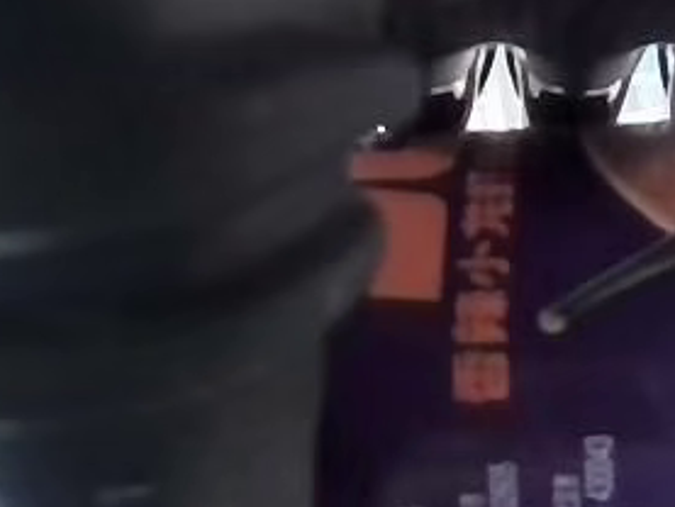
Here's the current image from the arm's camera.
Input: I'd like the distance from the camera to the surface at (488, 147).
1: 13.2 cm
2: 8.9 cm
3: 6.0 cm
Output: 2
Input: Work out how far the surface at (352, 293) is from the camera's viewpoint.
1: 10.5 cm
2: 6.8 cm
3: 16.0 cm
4: 24.6 cm
Output: 2
Input: how about the surface at (610, 64), is it farther than 5 cm from the camera
1: Yes
2: No
Output: 1
